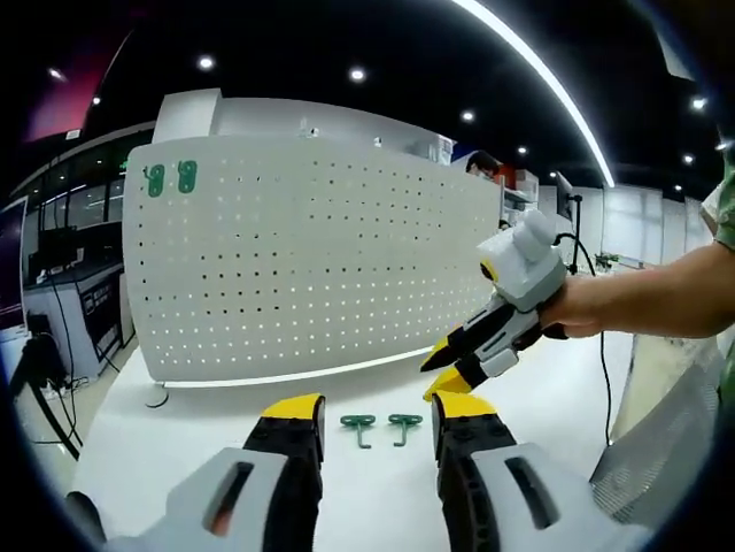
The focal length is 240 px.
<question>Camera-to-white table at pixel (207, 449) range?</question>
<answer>18.5 cm</answer>
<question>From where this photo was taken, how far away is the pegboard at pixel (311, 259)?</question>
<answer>33.6 cm</answer>
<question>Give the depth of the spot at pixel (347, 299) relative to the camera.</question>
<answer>37.4 cm</answer>
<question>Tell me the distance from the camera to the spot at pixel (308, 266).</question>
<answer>33.5 cm</answer>
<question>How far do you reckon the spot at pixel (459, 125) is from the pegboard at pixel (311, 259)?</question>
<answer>390.0 cm</answer>
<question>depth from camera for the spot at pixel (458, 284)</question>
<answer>48.1 cm</answer>
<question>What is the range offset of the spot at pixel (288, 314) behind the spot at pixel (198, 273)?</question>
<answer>7.3 cm</answer>
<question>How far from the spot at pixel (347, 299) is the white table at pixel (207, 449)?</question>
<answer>30.0 cm</answer>
